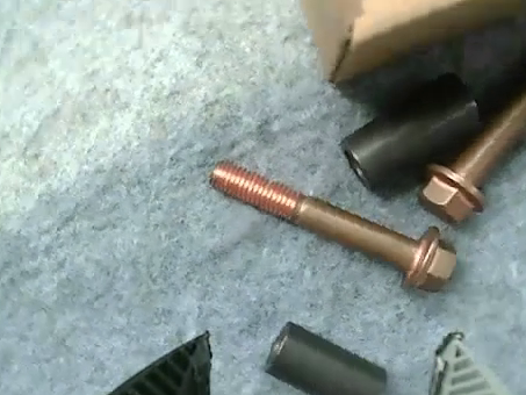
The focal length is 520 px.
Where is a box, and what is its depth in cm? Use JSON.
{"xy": [362, 29], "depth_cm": 11.0}
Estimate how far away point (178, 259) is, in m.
0.172
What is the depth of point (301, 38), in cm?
15.8
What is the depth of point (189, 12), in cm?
16.0
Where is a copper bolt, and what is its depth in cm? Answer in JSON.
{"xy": [426, 259], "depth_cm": 15.5}
